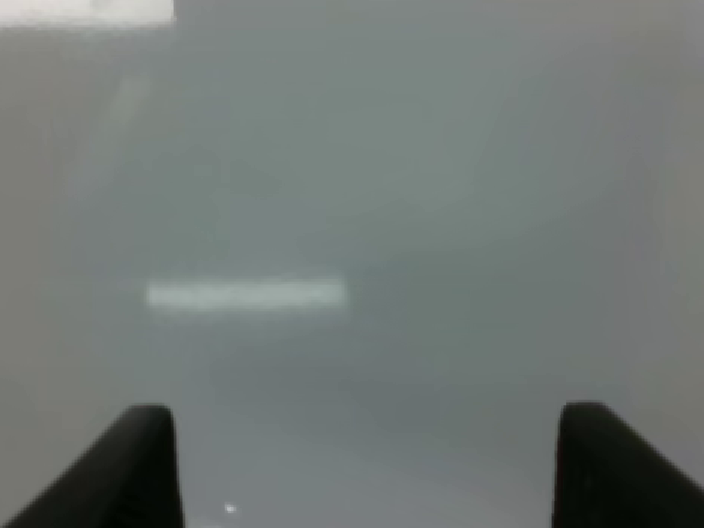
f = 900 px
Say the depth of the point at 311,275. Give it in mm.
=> 237 mm
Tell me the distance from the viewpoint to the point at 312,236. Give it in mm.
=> 237 mm
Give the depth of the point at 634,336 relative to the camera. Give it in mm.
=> 240 mm
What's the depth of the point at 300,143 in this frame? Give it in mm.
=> 235 mm
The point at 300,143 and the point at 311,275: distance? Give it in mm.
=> 35 mm
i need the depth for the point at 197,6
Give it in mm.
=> 232 mm
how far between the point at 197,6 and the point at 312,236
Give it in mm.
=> 66 mm
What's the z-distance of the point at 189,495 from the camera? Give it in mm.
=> 239 mm
